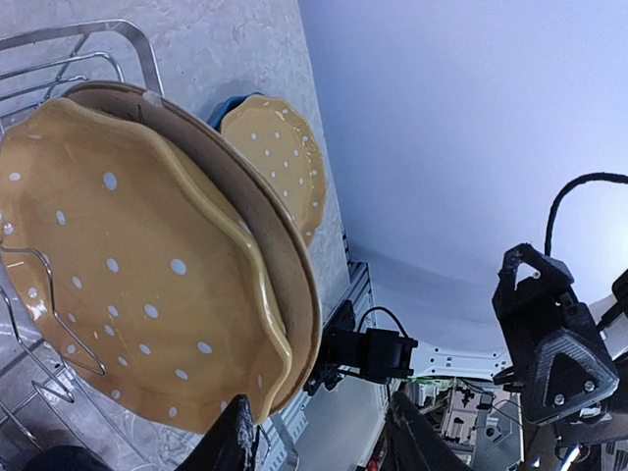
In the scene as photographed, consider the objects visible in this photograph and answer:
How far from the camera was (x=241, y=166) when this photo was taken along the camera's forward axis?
0.11 m

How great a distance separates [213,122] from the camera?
0.32m

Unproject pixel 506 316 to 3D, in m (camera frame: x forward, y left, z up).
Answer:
(0.221, -0.139, -0.058)

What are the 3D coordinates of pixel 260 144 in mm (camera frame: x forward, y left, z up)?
(381, 62, 103)

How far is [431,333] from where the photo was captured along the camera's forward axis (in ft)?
2.46

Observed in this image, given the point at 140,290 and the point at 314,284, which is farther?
the point at 140,290

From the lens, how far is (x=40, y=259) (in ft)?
0.54

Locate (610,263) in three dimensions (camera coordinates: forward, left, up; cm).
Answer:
(48.8, -56.0, -5.2)

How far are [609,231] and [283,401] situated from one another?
63.9 cm

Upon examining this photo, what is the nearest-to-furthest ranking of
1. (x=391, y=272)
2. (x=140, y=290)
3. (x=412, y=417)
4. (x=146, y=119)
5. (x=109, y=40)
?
(x=412, y=417) → (x=146, y=119) → (x=140, y=290) → (x=109, y=40) → (x=391, y=272)

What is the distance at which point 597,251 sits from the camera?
0.49 meters

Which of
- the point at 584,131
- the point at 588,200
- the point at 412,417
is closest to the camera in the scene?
the point at 412,417

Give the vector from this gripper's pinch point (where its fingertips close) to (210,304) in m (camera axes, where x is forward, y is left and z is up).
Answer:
(0.049, 0.046, 0.021)

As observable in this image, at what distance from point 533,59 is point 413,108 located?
226 mm

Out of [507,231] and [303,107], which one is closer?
[303,107]

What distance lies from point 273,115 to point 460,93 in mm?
321

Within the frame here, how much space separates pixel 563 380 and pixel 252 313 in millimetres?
184

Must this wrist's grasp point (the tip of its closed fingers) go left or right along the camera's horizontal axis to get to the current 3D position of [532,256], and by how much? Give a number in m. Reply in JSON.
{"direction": "right", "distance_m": 0.139}

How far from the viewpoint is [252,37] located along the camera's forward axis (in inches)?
15.37

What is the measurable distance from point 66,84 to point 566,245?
0.74 m

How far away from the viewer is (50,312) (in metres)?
0.18

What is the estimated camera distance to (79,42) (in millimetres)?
203

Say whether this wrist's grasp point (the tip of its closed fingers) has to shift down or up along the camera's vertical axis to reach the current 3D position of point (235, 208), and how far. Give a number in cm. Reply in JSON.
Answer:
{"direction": "up", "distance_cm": 6.0}

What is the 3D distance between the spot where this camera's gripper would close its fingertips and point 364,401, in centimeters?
79.5

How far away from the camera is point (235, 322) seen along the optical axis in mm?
143

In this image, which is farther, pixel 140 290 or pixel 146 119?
pixel 140 290

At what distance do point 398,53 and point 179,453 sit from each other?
65.0 cm
